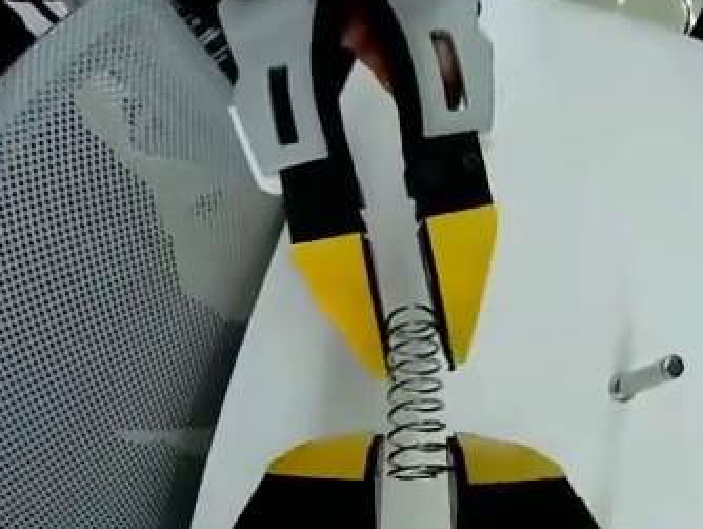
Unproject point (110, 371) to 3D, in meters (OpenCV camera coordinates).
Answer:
(-0.127, 0.055, 0.205)

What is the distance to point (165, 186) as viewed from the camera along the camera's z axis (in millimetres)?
227

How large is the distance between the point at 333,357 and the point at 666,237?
0.239 m

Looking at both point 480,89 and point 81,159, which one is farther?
point 81,159

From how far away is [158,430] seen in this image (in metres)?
0.229

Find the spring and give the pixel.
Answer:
(417, 380)

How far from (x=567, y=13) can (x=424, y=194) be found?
0.406 m

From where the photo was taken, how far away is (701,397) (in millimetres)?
202

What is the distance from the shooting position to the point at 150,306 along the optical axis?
226mm

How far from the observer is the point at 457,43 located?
0.383 ft

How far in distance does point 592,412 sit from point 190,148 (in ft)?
0.877

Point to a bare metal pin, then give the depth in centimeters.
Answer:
(649, 380), 18.0 centimeters

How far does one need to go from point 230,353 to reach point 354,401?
3.70 inches

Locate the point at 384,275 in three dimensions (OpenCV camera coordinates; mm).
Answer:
(19, 6, 261)

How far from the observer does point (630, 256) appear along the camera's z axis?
25.2cm

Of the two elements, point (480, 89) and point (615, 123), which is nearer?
point (480, 89)

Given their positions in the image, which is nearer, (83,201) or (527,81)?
(83,201)

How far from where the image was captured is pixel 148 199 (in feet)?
0.717

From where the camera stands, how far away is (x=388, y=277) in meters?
0.260
